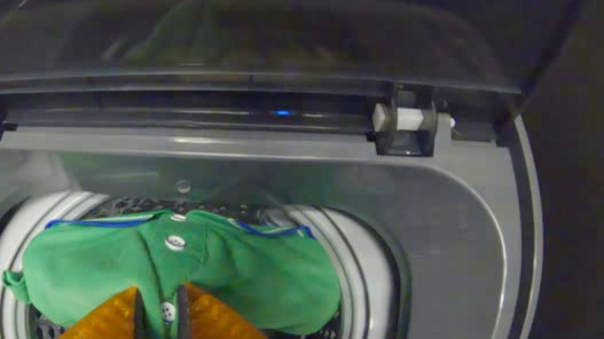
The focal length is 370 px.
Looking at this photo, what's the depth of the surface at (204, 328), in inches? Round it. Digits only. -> 4
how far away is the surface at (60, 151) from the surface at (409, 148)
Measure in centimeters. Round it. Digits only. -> 17
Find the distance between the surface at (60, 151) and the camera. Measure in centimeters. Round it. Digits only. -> 15
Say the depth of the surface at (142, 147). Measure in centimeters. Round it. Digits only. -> 16
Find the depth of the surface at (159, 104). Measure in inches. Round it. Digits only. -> 7
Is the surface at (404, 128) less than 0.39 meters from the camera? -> yes
